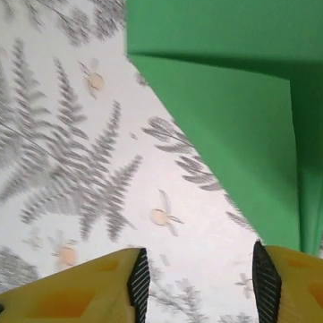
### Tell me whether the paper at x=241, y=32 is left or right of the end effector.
right

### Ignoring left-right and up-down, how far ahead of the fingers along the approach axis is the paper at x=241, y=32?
7.3 cm

